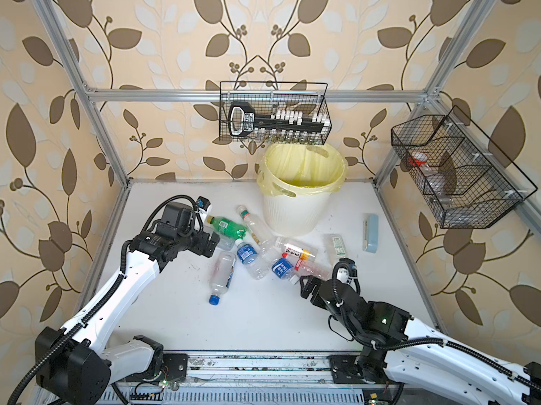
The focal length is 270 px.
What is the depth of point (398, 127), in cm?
85.2
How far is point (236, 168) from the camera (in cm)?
120.9
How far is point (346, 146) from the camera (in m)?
1.11
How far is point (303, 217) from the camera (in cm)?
93.2
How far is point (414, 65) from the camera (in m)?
0.86
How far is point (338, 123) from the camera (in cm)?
103.0
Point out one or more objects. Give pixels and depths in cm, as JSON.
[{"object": "yellow bin liner bag", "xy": [292, 170], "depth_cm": 106.0}, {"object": "black rack of white vials", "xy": [300, 126], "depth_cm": 83.1}, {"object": "white ribbed waste bin", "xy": [295, 216], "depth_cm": 92.9}, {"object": "clear bottle green red neck", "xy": [255, 227], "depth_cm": 102.6}]
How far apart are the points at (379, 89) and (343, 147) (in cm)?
25.5
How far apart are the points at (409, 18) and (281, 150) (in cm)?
51.6
